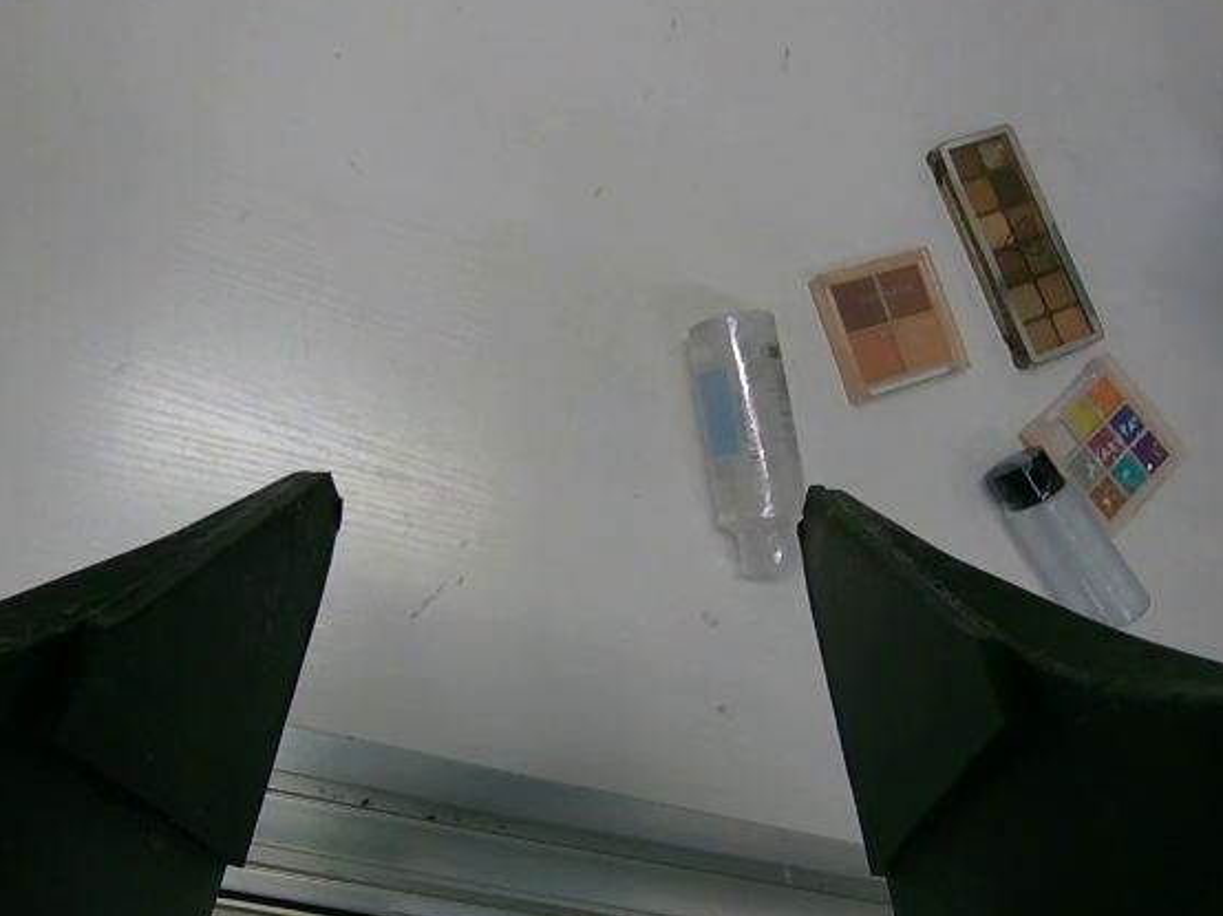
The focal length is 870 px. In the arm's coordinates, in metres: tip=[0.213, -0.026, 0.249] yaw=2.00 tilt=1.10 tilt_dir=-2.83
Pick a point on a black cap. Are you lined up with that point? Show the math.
Black cap: at (1023, 482)
Going straight down, the gripper lands at: (464, 552)
Error right in the image ≈ 0.264 m
Error up in the image ≈ 0.036 m
Image right, in the arm's axes = (cos(yaw), sin(yaw)) = (cos(2.00), sin(2.00)) = (-0.416, 0.909)
Image up, in the arm's axes = (-sin(yaw), cos(yaw)) = (-0.909, -0.416)
Move = error right * image right + error up * image up = 0.264 * (-0.416, 0.909) + 0.036 * (-0.909, -0.416) = (-0.143, 0.225) m
Goal = tip + move = (0.213, -0.026) + (-0.143, 0.225) = (0.070, 0.199) m
Distance to move = sqrt((-0.143)^2 + 0.225^2) = 0.267 m
Lined up (within 0.02 m)? 0.267 >= 0.02, so no
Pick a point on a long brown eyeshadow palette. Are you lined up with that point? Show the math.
Long brown eyeshadow palette: at (1027, 274)
Going straight down, the gripper lands at: (464, 552)
Error right in the image ≈ 0.292 m
Error up in the image ≈ 0.151 m
Image right, in the arm's axes = (cos(yaw), sin(yaw)) = (cos(2.00), sin(2.00)) = (-0.416, 0.909)
Image up, in the arm's axes = (-sin(yaw), cos(yaw)) = (-0.909, -0.416)
Move = error right * image right + error up * image up = 0.292 * (-0.416, 0.909) + 0.151 * (-0.909, -0.416) = (-0.259, 0.203) m
Goal = tip + move = (0.213, -0.026) + (-0.259, 0.203) = (-0.046, 0.177) m
Distance to move = sqrt((-0.259)^2 + 0.203^2) = 0.329 m
Lined up (within 0.02 m)? 0.329 >= 0.02, so no
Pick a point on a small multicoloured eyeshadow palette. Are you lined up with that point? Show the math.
Small multicoloured eyeshadow palette: at (1107, 438)
Going straight down, the gripper lands at: (464, 552)
Error right in the image ≈ 0.335 m
Error up in the image ≈ 0.064 m
Image right, in the arm's axes = (cos(yaw), sin(yaw)) = (cos(2.00), sin(2.00)) = (-0.416, 0.909)
Image up, in the arm's axes = (-sin(yaw), cos(yaw)) = (-0.909, -0.416)
Move = error right * image right + error up * image up = 0.335 * (-0.416, 0.909) + 0.064 * (-0.909, -0.416) = (-0.198, 0.278) m
Goal = tip + move = (0.213, -0.026) + (-0.198, 0.278) = (0.015, 0.252) m
Distance to move = sqrt((-0.198)^2 + 0.278^2) = 0.341 m
Lined up (within 0.02 m)? 0.341 >= 0.02, so no
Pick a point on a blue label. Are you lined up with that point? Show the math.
Blue label: at (714, 385)
Going straight down, the gripper lands at: (464, 552)
Error right in the image ≈ 0.107 m
Error up in the image ≈ 0.074 m
Image right, in the arm's axes = (cos(yaw), sin(yaw)) = (cos(2.00), sin(2.00)) = (-0.416, 0.909)
Image up, in the arm's axes = (-sin(yaw), cos(yaw)) = (-0.909, -0.416)
Move = error right * image right + error up * image up = 0.107 * (-0.416, 0.909) + 0.074 * (-0.909, -0.416) = (-0.112, 0.066) m
Goal = tip + move = (0.213, -0.026) + (-0.112, 0.066) = (0.101, 0.040) m
Distance to move = sqrt((-0.112)^2 + 0.066^2) = 0.130 m
Lined up (within 0.02 m)? 0.130 >= 0.02, so no
